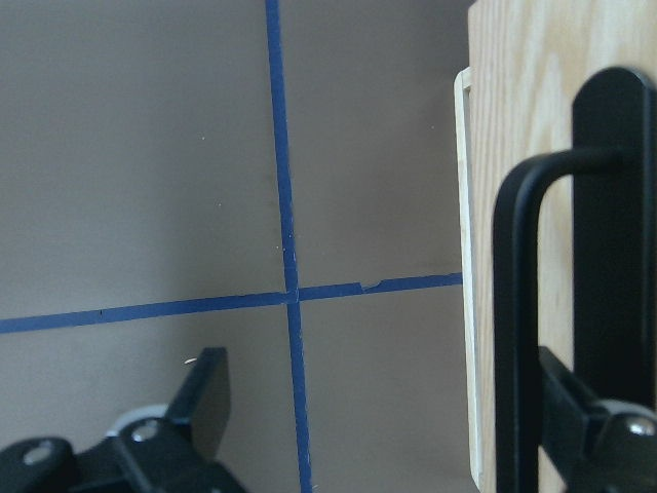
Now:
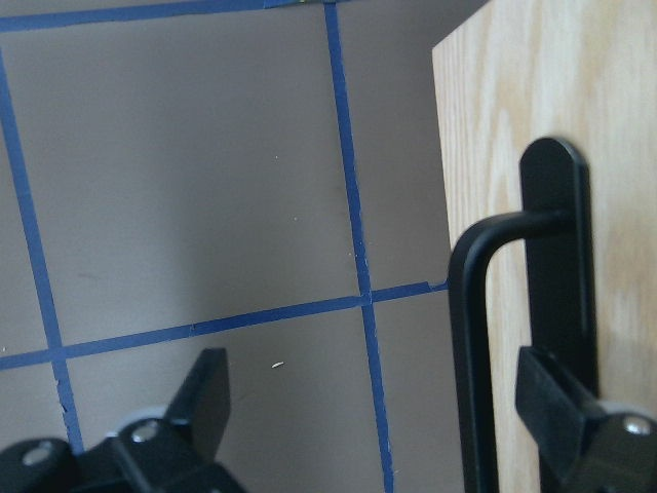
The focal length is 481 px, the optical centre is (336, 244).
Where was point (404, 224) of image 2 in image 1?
[338, 219]
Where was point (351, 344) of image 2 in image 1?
[273, 344]
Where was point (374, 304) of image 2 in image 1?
[300, 302]
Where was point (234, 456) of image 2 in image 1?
hidden
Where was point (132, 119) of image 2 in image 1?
[48, 85]
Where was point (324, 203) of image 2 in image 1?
[253, 191]
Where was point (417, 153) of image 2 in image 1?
[356, 145]
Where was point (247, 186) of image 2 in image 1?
[170, 166]
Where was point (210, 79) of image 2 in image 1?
[137, 49]
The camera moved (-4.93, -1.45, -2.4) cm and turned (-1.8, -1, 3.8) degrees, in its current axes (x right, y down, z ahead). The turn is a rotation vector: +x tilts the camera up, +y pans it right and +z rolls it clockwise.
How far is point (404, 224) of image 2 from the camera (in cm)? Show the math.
Same point in image 1: (338, 219)
Lens distortion: small
Corrected for the turn = (338, 219) rotated by (1.8, 1, -3.8) degrees = (344, 203)
Disparity in x = 344 - 404 = -60 px
Pixels from centre = 344 - 336 = 8 px
Depth = (focal length × move right - pixels from centre × move ahead) / disparity = (481 × (-4.93) - 8 × (-2.4)) / (-60) = (-2371.33 - (-19.2)) / (-60) = -2352.13 / (-60) = 39.2 cm
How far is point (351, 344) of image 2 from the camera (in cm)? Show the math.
Same point in image 1: (273, 344)
Lens distortion: small
Corrected for the turn = (273, 344) rotated by (1.8, 1, -3.8) degrees = (288, 332)
Disparity in x = 288 - 351 = -63 px
Pixels from centre = 288 - 336 = -48 px
Depth = (focal length × move right - pixels from centre × move ahead) / disparity = (481 × (-4.93) - (-48) × (-2.4)) / (-63) = (-2371.33 - 115.2) / (-63) = -2486.53 / (-63) = 39.5 cm
